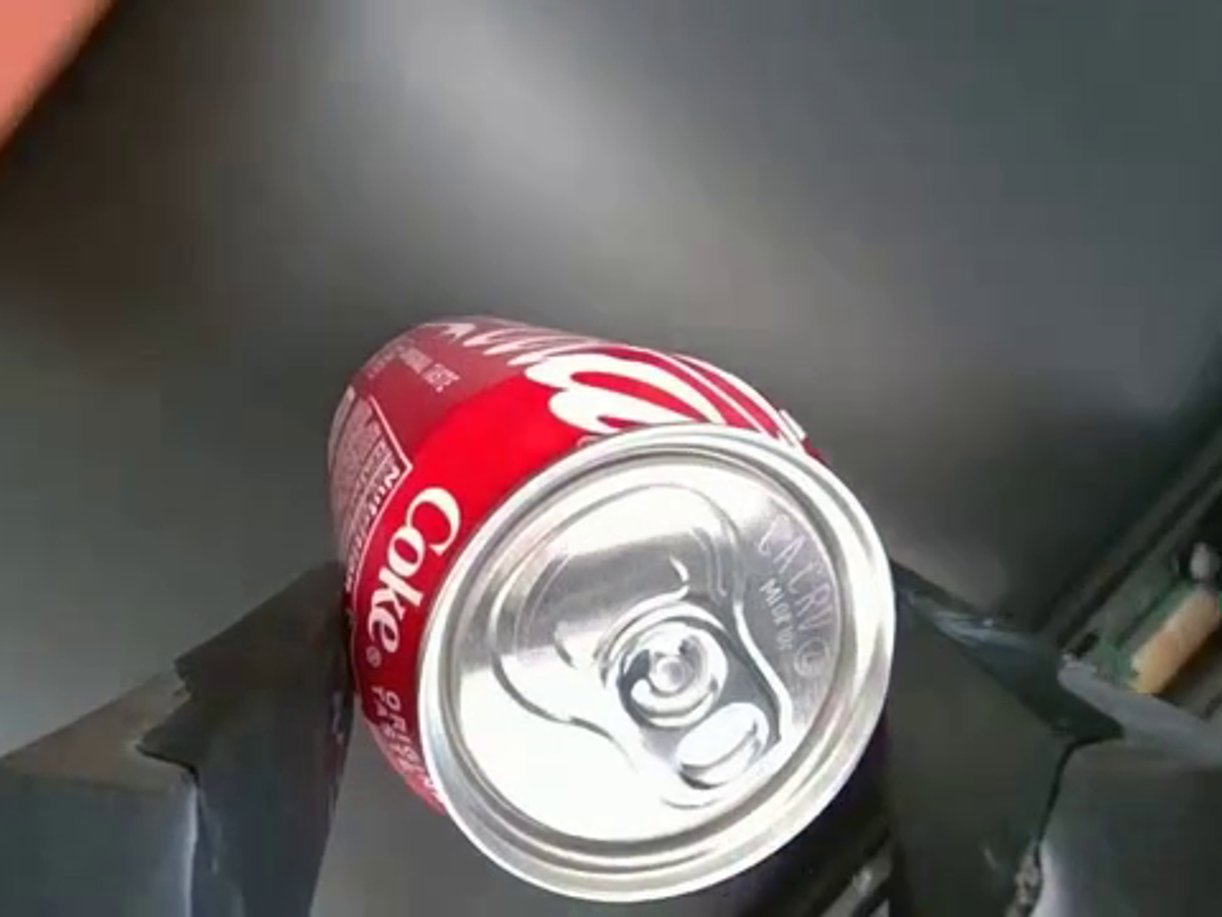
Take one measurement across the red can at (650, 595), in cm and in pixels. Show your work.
Real span ≈ 5.7 cm
Endpoints: (354, 634), (885, 565)
Apparent span = √((885 - 354)² + (634 - 565)²) = 535 px
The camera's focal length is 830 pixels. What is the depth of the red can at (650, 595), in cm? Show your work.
Distance = focal length × real span / apparent span = 830 × 5.7 / 535 = 8.8 cm
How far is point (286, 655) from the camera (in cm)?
7.9
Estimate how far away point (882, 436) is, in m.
0.244
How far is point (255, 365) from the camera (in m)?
0.229
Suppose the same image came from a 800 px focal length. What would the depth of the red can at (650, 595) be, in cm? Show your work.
Distance = focal length × real span / apparent span = 800 × 5.7 / 535 = 8.5 cm
